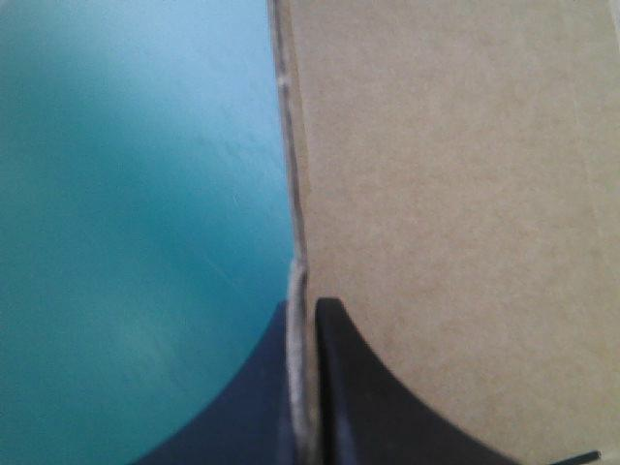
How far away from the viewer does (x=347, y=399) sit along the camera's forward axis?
7.4 centimetres

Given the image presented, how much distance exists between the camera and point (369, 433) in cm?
6.5

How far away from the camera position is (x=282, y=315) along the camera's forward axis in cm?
10.4

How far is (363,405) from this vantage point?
0.072 meters

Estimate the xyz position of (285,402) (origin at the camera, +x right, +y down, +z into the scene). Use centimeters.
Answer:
(-0.3, 3.0, 7.4)

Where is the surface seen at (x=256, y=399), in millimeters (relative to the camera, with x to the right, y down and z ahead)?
(-8, 30, 75)

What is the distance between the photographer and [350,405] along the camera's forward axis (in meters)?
0.072

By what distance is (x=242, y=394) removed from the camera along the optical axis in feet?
0.251

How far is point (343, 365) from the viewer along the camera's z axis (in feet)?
0.278

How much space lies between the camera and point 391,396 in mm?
75

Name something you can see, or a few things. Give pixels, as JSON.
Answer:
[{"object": "wall", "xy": [446, 194]}]
